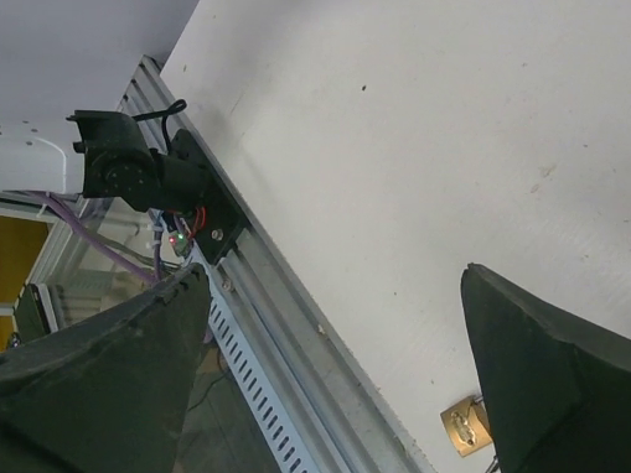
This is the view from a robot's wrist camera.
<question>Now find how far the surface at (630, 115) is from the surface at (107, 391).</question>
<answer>31.4 centimeters</answer>
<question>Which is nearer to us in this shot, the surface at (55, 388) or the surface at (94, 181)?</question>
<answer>the surface at (55, 388)</answer>
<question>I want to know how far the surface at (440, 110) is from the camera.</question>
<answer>37.2 centimeters</answer>
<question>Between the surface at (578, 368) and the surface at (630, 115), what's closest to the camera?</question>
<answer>the surface at (578, 368)</answer>
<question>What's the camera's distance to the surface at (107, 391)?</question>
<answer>8.7 centimeters</answer>
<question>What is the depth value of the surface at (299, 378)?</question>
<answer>43.3 centimeters</answer>
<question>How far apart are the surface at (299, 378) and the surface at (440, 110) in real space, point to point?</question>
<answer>25.8 centimeters</answer>
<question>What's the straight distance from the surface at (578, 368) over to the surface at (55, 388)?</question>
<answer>8.0 centimeters</answer>
